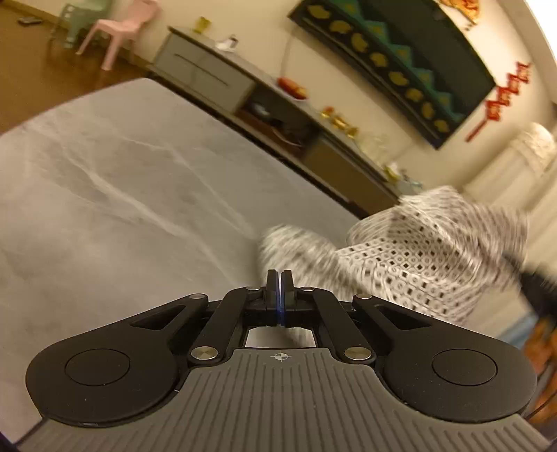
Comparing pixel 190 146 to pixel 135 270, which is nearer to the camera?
pixel 135 270

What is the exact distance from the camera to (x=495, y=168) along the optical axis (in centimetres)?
160.8

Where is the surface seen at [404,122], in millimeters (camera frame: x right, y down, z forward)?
(906, -722, 1769)

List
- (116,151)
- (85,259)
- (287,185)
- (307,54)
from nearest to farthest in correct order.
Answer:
(85,259) < (116,151) < (287,185) < (307,54)

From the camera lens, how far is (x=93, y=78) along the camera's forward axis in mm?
1108

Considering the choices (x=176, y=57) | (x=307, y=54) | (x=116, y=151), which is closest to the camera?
(x=116, y=151)

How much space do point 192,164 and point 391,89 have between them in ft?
5.54

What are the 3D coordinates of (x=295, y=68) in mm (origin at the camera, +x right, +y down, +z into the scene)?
(59, -1026, 1597)

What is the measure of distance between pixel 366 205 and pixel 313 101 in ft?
2.73

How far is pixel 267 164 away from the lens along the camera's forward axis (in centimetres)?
50.9

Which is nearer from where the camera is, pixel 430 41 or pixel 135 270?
pixel 135 270

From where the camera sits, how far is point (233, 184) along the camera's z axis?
38.5 cm

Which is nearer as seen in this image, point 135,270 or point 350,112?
point 135,270

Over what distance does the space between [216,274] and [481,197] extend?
2.18 metres

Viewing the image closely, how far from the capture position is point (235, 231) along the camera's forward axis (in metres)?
0.32

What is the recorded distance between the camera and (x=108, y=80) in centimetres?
120.3

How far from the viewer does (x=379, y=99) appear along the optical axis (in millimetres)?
1689

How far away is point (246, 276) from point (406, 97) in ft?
5.96

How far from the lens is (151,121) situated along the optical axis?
34.9 centimetres

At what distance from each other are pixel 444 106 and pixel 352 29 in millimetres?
879

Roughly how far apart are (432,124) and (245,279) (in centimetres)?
195.7

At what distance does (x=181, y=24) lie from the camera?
137.5 centimetres

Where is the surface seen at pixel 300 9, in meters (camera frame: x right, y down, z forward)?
(0.089, -1.326, 1.278)
